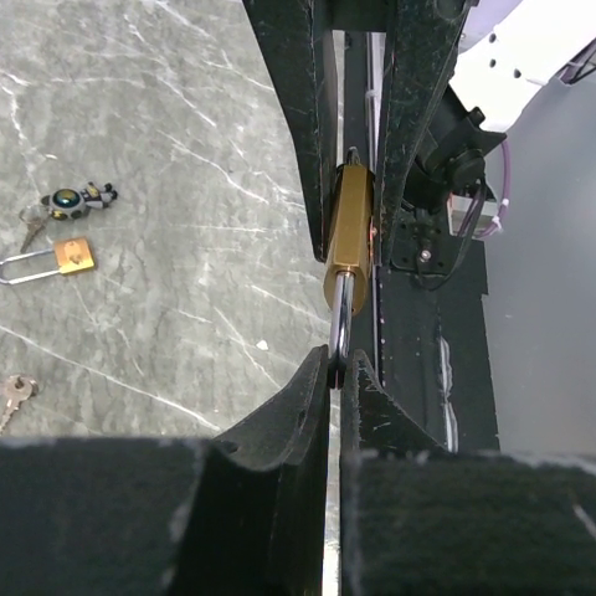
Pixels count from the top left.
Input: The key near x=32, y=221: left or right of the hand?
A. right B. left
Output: B
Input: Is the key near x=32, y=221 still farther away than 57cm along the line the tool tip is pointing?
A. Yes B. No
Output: B
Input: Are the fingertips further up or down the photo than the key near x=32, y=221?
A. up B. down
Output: B
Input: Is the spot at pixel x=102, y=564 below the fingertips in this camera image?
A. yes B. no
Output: A
